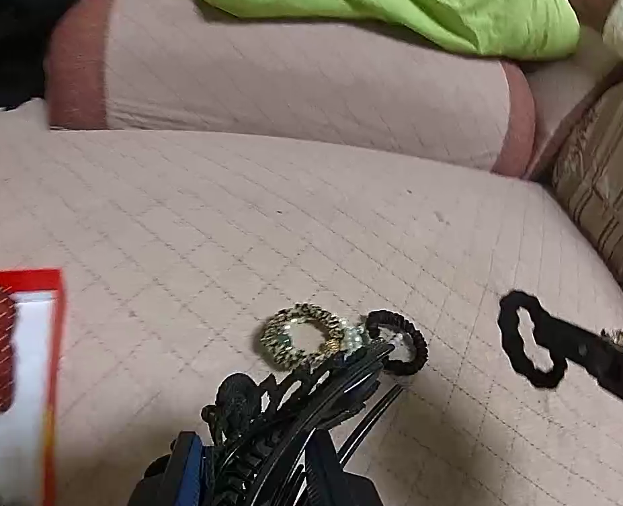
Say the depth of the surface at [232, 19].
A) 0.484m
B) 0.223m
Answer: A
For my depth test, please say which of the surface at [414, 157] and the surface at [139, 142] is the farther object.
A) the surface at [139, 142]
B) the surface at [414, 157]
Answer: B
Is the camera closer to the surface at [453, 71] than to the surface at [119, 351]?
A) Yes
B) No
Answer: B
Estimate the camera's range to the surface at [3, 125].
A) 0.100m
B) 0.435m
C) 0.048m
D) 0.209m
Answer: B
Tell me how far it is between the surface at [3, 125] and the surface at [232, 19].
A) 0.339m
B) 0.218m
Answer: A
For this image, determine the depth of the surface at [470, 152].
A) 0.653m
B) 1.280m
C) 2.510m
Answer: A
